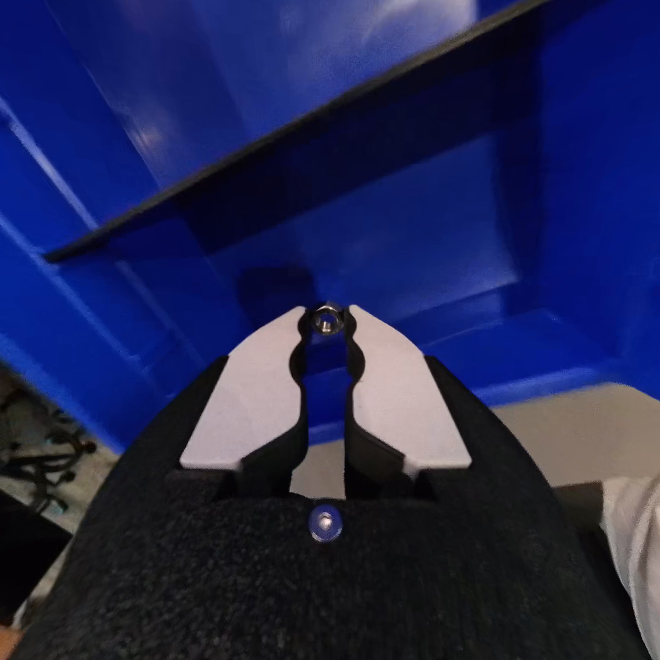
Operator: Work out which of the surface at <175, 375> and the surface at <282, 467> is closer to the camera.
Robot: surface at <282, 467>
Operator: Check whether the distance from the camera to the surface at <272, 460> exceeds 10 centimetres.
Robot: nope
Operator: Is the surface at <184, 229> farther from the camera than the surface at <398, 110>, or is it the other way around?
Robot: surface at <184, 229>
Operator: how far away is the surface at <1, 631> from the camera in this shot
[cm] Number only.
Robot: 19.3
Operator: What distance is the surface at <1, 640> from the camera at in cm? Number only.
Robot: 19.0
